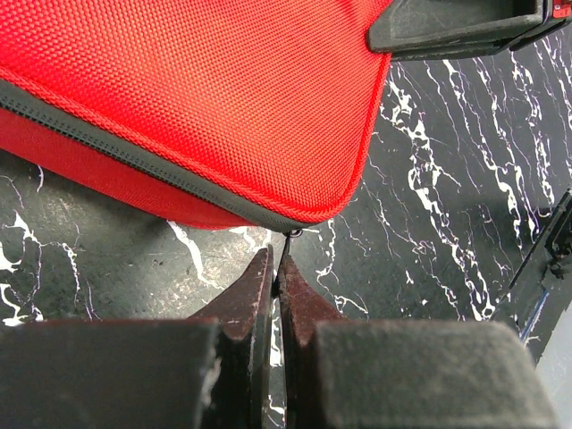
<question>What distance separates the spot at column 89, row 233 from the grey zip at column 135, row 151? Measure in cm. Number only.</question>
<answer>10.5</answer>
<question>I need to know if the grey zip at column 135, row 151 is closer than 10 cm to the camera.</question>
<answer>No.</answer>
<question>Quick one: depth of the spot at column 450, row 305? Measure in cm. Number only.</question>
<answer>37.5</answer>
